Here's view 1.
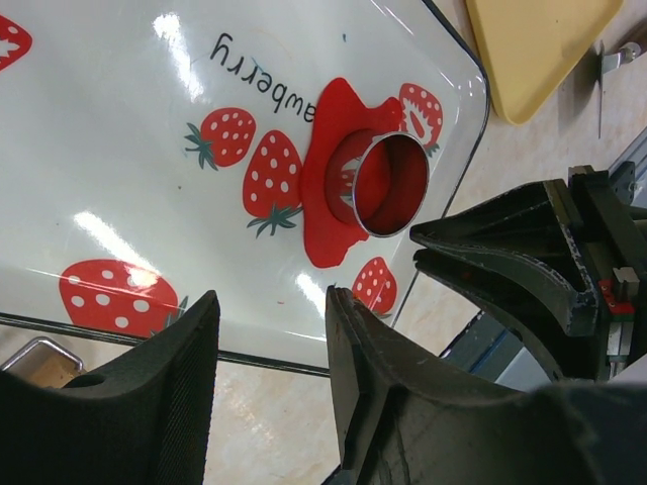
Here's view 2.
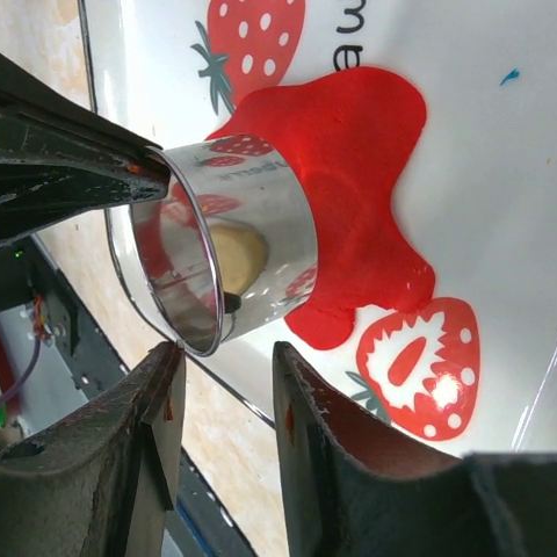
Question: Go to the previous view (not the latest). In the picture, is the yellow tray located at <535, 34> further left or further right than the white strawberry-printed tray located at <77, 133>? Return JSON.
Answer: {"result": "right"}

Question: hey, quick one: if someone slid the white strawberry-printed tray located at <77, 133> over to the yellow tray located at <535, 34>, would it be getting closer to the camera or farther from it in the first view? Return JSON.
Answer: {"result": "farther"}

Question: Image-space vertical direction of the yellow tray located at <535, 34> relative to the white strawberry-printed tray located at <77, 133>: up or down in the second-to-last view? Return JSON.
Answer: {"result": "up"}

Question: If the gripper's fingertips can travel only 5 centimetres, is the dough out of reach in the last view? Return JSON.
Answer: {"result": false}

